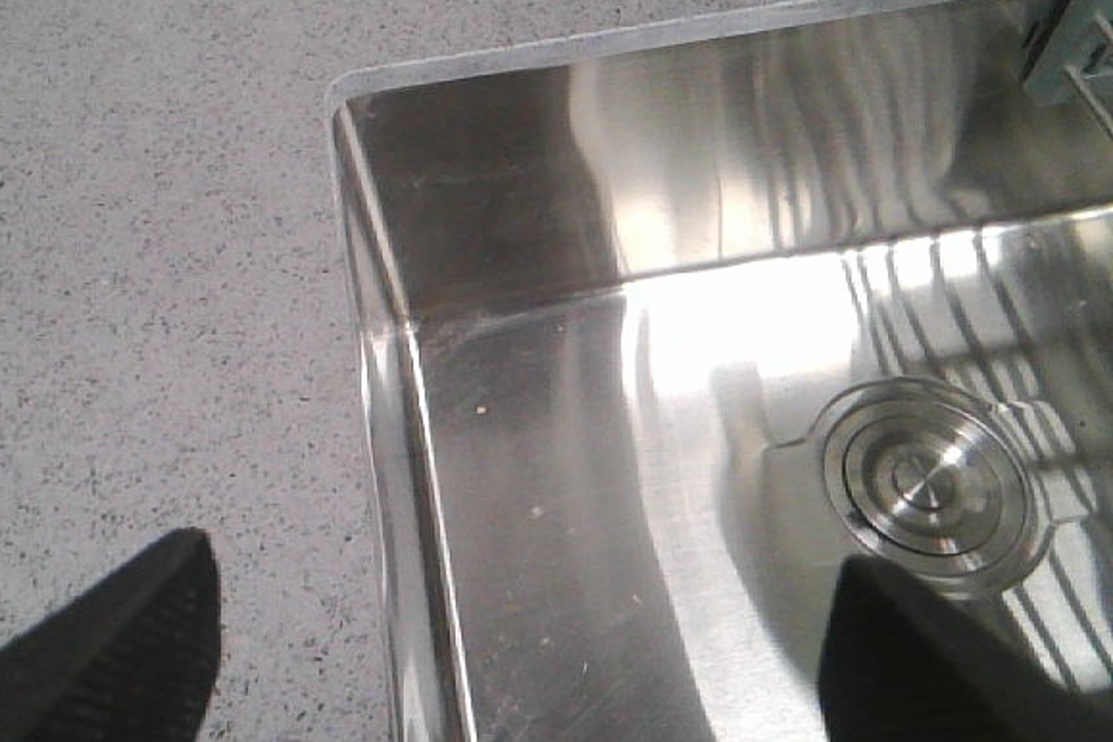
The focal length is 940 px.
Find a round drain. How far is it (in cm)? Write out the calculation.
Pixel: (927, 485)
Endpoints: (913, 379), (939, 579)
Size in the image = √((939 − 913)² + (579 − 379)²) = 202 px
Real size ≈ 11.8 cm
Depth = focal length × real size / size in the image = 940 × 11.8 / 202 = 54.9 cm
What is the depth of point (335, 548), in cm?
32.0
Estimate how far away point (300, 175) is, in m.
0.41
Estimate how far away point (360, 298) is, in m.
0.38
